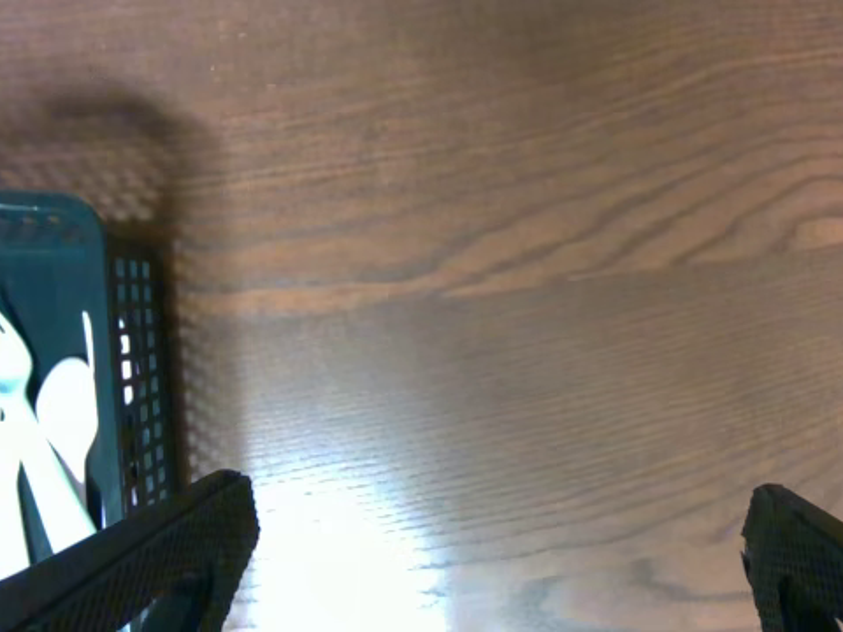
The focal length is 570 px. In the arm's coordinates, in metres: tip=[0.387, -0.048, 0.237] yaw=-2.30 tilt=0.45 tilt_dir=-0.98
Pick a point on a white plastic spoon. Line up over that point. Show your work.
White plastic spoon: at (65, 401)
Spot straight below the gripper: (448, 374)
Gap right in the image ≈ -0.209 m
Gap up in the image ≈ -0.012 m
Image right, in the arm's axes = (cos(yaw), sin(yaw)) = (cos(-2.30), sin(-2.30)) = (-0.666, -0.746)
Image up, in the arm's axes = (-sin(yaw), cos(yaw)) = (0.746, -0.666)
Move = gap right · image right + gap up · image up = -0.209 · (-0.666, -0.746) + (-0.012) · (0.746, -0.666) = (0.130, 0.164) m
New position = tip + move = (0.387, -0.048) + (0.130, 0.164) = (0.517, 0.116) m
Length of the move = √(0.130² + 0.164²) = 0.209 m
Already lined up (within 0.02 m)? 0.209 ≥ 0.02, so no
